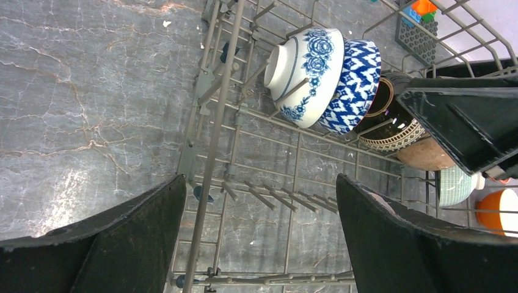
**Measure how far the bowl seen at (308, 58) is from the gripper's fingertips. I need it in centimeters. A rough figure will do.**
16

